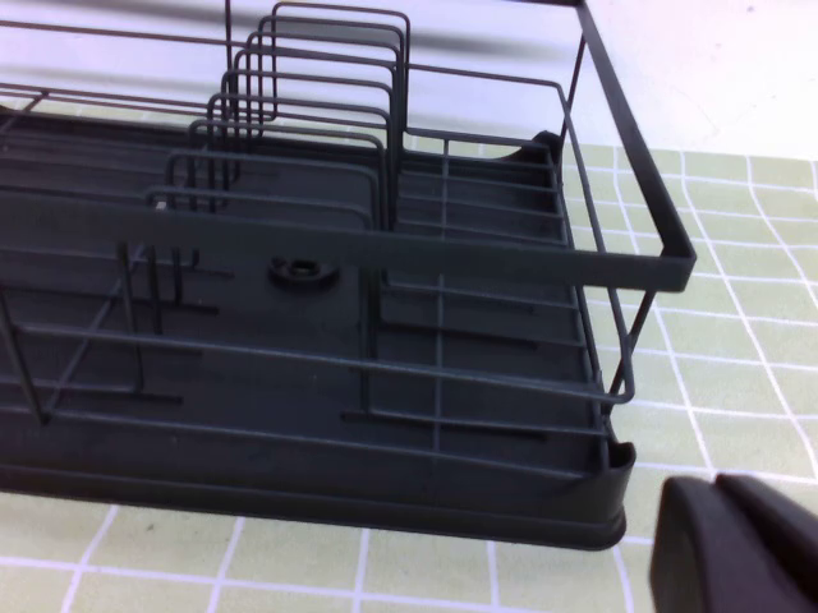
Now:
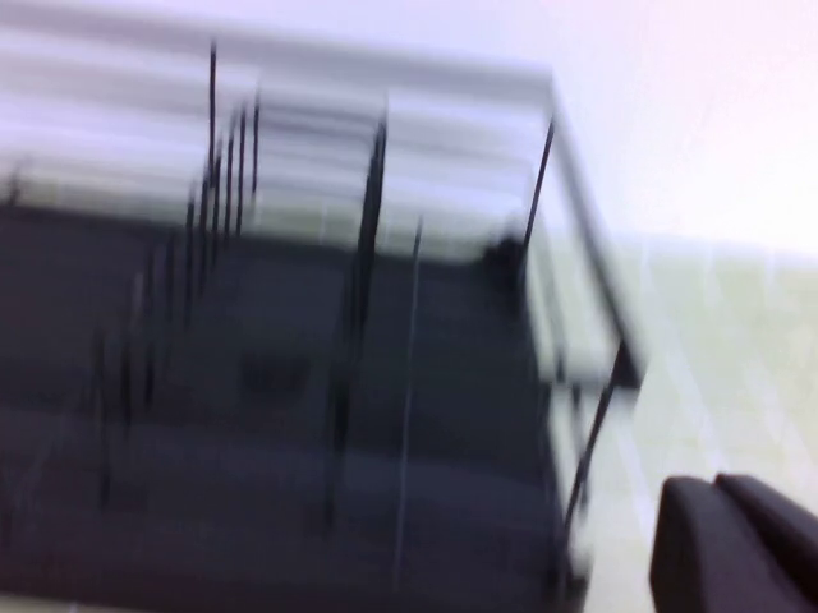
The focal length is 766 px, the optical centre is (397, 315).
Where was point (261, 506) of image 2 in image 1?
[296, 399]
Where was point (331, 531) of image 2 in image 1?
[368, 421]
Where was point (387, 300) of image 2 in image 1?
[417, 198]
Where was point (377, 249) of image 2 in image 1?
[405, 147]
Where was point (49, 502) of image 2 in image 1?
[84, 400]
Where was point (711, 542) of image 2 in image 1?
on the gripper
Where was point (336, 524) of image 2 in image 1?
[372, 414]
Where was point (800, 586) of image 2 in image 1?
on the gripper
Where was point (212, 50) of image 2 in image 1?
out of view
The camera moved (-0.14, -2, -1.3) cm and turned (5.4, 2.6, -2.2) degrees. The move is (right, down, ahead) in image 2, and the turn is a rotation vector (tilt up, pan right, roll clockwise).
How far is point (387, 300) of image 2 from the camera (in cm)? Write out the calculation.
In image 1: (417, 198)
Lens distortion: small
Without the rotation = (417, 198) rotated by (-5.4, -2.6, 2.2) degrees = (385, 271)
Disparity in y = 271 - 300 = -29 px
Pixels from centre = 271 - 315 = -44 px
Depth = (focal length · move down - pixels from centre · move ahead) / disparity = (766 · (-2) - (-44) · (-1.3)) / (-29) = (-1532 - 57.2) / (-29) = -1589.2 / (-29) = 54.8 cm
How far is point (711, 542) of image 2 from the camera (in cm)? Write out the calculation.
In image 1: it moves with the camera, so can't triangulate
Estimated depth ≈ 9.4 cm
